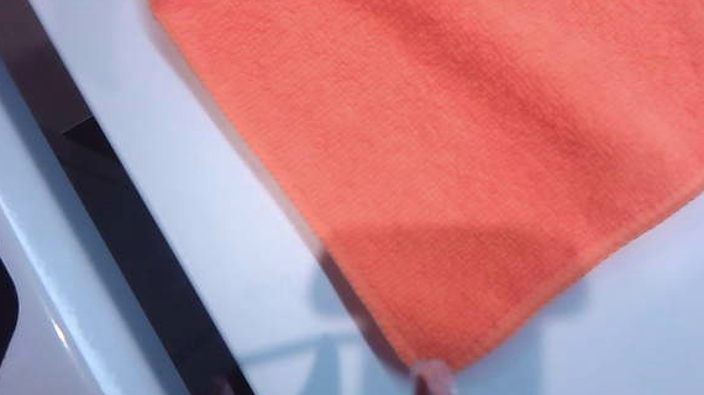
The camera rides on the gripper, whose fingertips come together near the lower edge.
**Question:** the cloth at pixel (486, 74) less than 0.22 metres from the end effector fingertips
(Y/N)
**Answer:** Y

